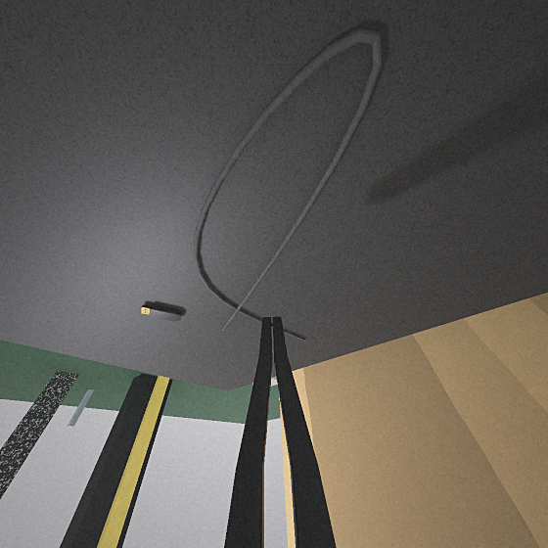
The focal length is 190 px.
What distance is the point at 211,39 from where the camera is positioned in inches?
3.37

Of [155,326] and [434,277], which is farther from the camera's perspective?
[155,326]

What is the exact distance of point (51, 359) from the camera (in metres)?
1.70

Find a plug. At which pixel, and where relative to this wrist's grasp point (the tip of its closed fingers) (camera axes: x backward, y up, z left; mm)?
(162, 312), offset (-94, -13, 129)

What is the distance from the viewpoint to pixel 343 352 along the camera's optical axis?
0.35m

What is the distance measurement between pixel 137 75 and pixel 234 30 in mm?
51

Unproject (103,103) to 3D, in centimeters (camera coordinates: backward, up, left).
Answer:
(-9.9, 9.0, 9.0)

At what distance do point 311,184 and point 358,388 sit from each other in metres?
0.58

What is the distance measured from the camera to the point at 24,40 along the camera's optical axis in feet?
0.27

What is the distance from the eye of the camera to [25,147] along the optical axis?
0.11m

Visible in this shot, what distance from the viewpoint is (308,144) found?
0.12 metres

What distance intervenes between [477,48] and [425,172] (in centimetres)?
5.6

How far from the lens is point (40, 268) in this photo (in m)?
0.17

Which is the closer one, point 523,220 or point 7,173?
point 7,173

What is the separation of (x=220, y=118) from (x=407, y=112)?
10.6 centimetres

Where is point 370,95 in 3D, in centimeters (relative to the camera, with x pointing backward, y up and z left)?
(-9.9, 9.4, -5.1)

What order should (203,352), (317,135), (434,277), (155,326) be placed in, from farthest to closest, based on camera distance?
(203,352) → (155,326) → (434,277) → (317,135)

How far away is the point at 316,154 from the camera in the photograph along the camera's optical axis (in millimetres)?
120
